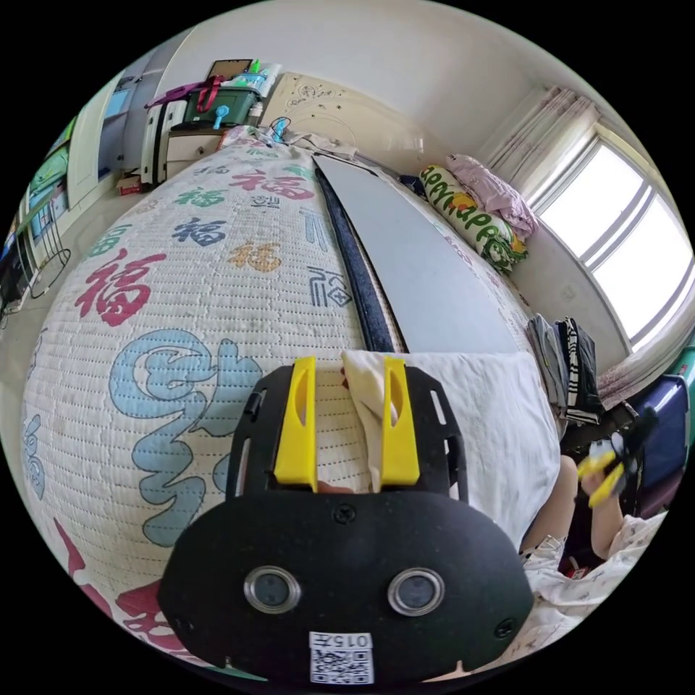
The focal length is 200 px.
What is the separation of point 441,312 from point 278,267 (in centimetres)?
34.6

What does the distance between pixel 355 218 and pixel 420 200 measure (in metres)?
1.653

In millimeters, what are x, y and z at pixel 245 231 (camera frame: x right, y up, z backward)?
(-208, 243, -326)

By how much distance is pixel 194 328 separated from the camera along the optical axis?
209 millimetres

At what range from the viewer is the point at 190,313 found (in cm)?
21.3

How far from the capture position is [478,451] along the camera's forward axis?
237 mm

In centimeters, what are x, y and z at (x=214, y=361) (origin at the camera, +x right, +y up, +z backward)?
(-15.7, -0.8, -20.3)

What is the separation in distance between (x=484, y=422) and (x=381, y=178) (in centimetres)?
188.4

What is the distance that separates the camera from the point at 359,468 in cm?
21.3

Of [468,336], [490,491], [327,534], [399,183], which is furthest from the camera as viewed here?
[399,183]

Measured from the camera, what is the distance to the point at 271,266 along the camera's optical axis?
30.2 centimetres

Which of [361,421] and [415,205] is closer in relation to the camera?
[361,421]

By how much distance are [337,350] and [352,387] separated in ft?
0.227

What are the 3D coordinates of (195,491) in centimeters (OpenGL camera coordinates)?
(-14.5, -12.8, -13.0)

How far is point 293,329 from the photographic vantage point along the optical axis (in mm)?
269

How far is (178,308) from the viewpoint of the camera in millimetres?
206

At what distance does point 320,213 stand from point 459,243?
1.123 metres

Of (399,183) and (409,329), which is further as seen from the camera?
(399,183)

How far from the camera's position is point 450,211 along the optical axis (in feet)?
4.856

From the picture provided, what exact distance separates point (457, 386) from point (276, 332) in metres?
0.269

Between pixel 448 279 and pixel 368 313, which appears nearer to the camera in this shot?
pixel 368 313

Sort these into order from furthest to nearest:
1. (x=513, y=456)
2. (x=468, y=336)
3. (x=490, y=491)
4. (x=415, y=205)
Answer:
(x=415, y=205), (x=468, y=336), (x=513, y=456), (x=490, y=491)

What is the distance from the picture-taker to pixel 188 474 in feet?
0.440
